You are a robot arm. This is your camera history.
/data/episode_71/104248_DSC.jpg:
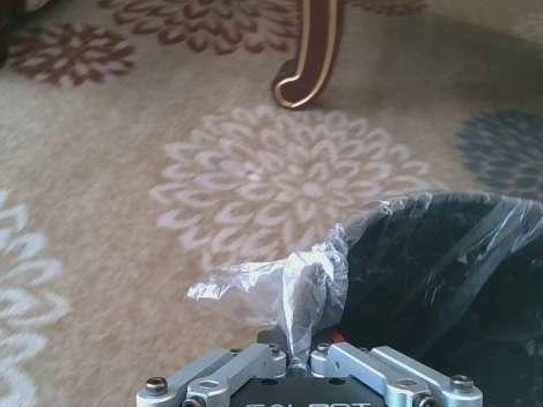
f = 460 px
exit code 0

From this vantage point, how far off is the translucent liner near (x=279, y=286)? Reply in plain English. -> 6.9in or so.
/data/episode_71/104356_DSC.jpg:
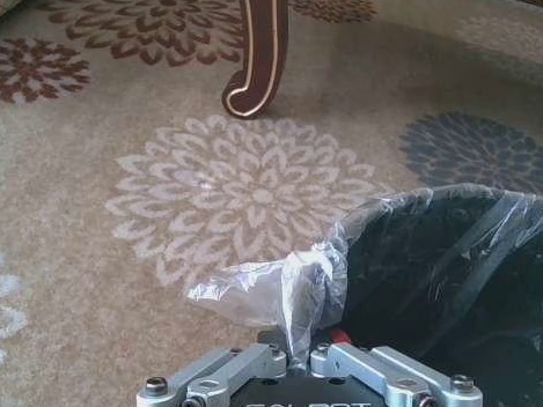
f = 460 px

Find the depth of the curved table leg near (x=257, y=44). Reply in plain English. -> The depth is 30.0in.
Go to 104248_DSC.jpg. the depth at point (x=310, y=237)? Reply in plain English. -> It's about 24.5in away.
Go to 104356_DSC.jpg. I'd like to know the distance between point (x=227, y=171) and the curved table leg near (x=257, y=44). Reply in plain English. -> They're about 8.4in apart.
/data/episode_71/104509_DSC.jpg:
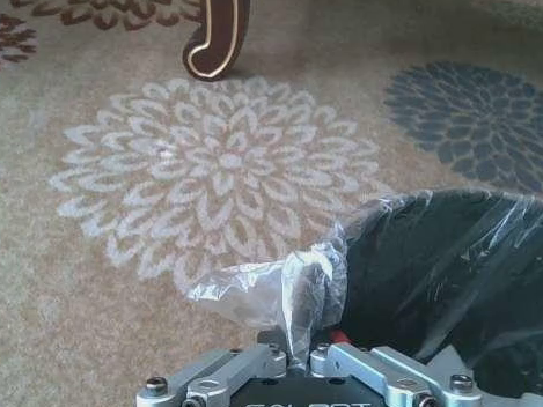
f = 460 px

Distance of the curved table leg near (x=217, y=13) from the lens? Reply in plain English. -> Roughly 27.6in.
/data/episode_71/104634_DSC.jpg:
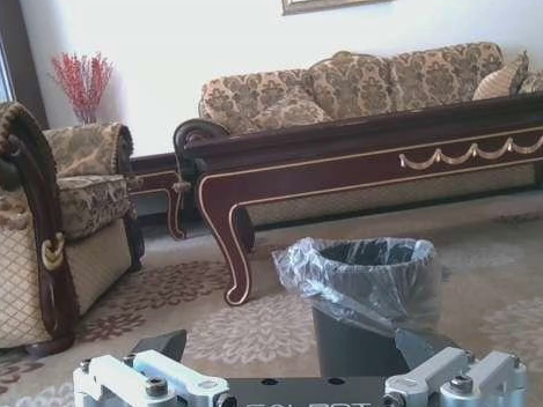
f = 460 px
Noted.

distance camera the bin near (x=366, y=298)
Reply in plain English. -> The bin near (x=366, y=298) sits about 27.9in away.
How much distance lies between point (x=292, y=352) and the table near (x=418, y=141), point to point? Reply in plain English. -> I'd say 28.9in.
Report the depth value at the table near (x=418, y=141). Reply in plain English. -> Approximately 53.9in.
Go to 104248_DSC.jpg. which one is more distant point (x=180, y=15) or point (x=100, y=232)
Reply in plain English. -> Point (x=180, y=15) is further away.
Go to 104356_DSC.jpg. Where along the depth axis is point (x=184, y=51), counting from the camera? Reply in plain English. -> About 38.9in.
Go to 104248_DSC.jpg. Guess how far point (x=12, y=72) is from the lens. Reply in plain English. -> Approximately 30.1in.
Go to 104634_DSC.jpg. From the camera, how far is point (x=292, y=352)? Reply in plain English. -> I'd estimate 40.9in.
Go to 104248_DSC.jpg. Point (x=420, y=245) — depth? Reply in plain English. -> 9.1in, roughly.
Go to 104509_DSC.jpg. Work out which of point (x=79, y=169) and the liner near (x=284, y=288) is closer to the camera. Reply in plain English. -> It's the liner near (x=284, y=288).
